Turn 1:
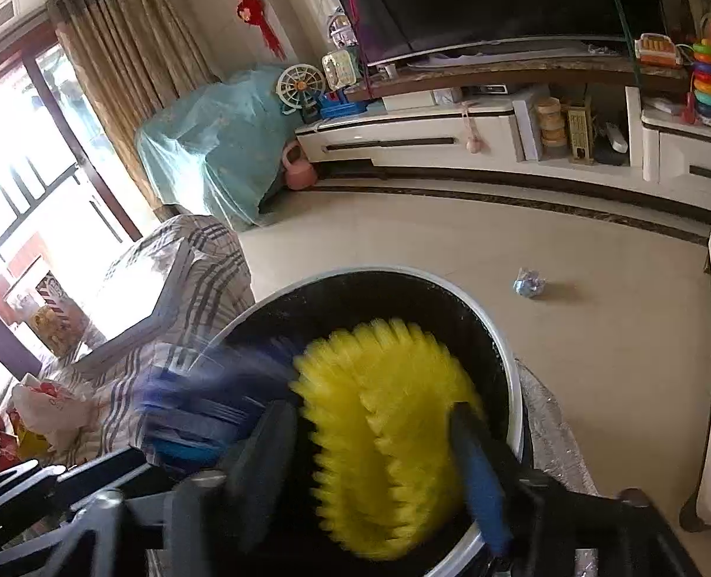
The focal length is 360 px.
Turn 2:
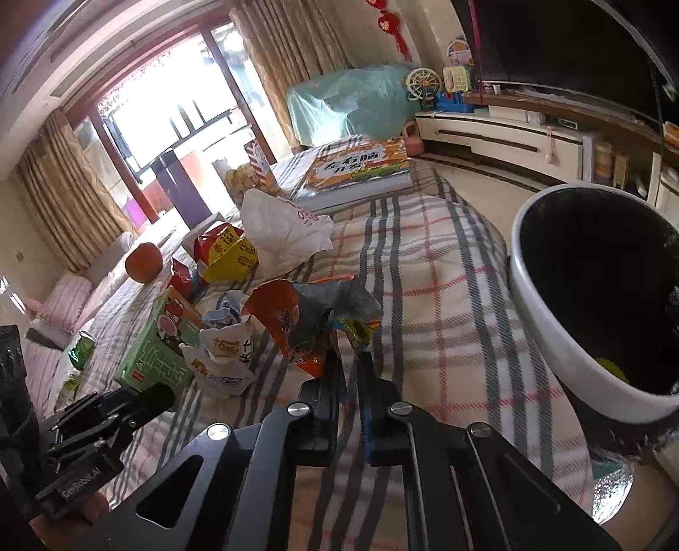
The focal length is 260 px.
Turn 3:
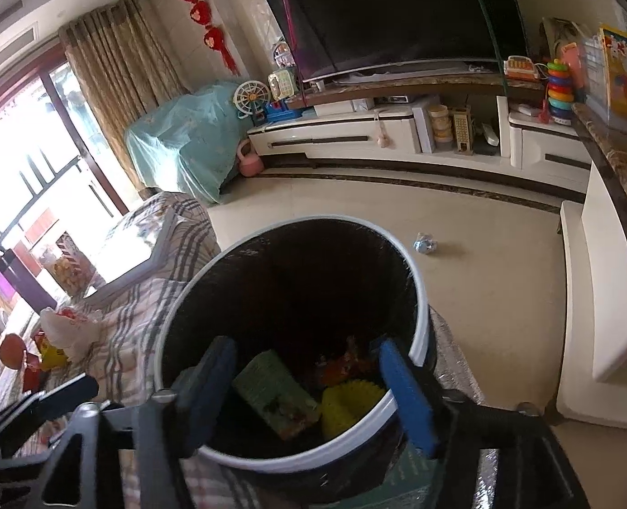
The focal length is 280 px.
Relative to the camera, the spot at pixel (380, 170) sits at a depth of 132 centimeters.
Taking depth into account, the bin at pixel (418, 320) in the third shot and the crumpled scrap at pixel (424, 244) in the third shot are 76 centimeters apart.
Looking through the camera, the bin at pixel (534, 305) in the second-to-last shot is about 11 centimeters away.
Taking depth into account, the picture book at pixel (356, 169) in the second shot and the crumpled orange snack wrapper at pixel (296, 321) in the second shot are 28 centimeters apart.
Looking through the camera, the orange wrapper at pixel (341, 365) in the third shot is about 28 centimeters away.
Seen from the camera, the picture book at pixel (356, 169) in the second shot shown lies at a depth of 32 centimeters.
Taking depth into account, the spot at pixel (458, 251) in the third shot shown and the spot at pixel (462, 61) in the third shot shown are 84 centimeters apart.
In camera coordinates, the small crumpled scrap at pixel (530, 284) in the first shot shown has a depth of 78 centimeters.
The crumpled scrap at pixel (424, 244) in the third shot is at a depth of 83 centimeters.
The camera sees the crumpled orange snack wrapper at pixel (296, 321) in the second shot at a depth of 11 centimeters.
